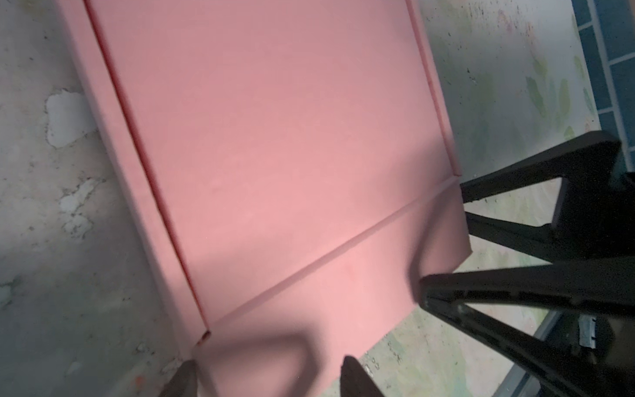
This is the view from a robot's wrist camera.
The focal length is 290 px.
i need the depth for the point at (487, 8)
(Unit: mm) 319
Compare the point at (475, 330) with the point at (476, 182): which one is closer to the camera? point at (475, 330)
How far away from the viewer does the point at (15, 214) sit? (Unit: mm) 82
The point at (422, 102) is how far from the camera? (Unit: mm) 157
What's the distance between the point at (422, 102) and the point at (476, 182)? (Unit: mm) 52
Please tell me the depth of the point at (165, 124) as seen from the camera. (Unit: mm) 79
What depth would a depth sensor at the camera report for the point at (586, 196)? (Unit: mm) 165
